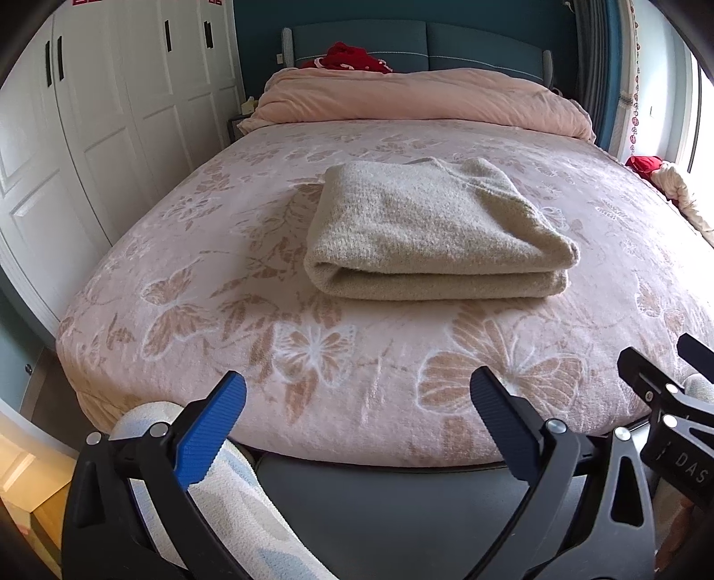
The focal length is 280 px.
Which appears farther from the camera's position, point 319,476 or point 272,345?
point 272,345

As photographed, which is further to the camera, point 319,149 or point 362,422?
point 319,149

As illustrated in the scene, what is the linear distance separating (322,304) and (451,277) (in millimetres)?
113

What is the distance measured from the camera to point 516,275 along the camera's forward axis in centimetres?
22.1

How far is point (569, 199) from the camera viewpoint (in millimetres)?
397

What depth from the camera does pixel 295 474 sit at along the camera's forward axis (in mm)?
162

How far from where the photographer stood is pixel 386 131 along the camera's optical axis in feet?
2.298

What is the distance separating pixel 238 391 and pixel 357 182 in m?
0.227

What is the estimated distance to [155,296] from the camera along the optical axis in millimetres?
253

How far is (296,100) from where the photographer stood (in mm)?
858

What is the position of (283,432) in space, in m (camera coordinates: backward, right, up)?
(-0.167, -0.050, -0.097)

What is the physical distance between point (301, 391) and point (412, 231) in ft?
0.502

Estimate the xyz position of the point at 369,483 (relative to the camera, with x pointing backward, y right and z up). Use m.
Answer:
(-0.154, 0.009, -0.131)

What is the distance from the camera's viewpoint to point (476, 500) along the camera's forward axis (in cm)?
13.4

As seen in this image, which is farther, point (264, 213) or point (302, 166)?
point (302, 166)

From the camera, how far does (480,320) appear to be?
21.4cm

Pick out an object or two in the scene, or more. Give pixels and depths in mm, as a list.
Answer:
- rolled pink duvet (419,101): 834 mm
- beige knit garment (433,232): 219 mm
- pink butterfly-patterned bed (222,285): 258 mm

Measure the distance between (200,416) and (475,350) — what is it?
18.9cm
